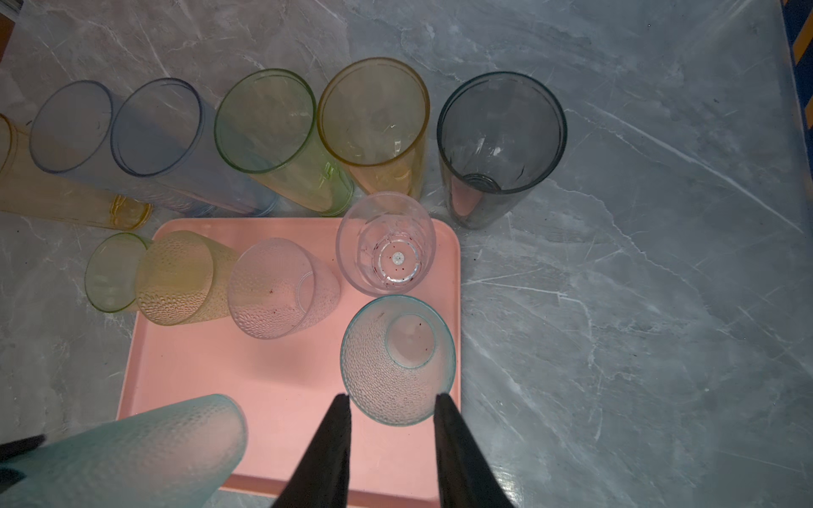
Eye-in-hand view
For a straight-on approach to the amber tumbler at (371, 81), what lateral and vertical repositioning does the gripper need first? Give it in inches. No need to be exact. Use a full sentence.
The alignment correction needed for the amber tumbler at (371, 81) in the tool frame is 1 inch left and 4 inches up.
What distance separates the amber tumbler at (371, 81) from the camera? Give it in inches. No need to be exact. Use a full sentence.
In this image, the depth of the amber tumbler at (371, 81) is roughly 9 inches.
